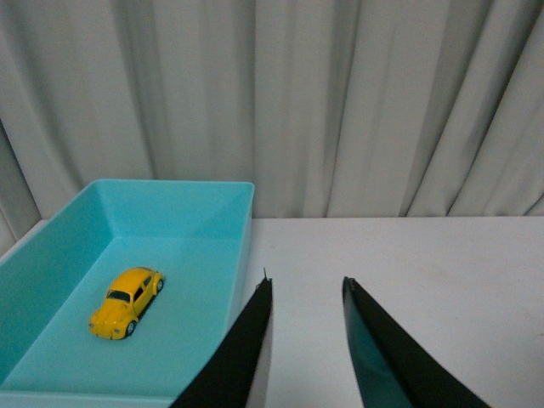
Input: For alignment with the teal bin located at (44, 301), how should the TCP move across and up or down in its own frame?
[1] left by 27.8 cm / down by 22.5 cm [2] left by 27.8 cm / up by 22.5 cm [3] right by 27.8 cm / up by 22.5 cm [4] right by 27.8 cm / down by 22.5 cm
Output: [1]
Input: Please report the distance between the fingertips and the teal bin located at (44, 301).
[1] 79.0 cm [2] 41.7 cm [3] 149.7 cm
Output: [2]
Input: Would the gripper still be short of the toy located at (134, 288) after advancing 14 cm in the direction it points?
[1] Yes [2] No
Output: [1]
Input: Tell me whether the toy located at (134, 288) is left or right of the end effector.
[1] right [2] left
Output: [2]
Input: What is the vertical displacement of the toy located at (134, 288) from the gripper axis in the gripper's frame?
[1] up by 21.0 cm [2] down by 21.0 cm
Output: [2]
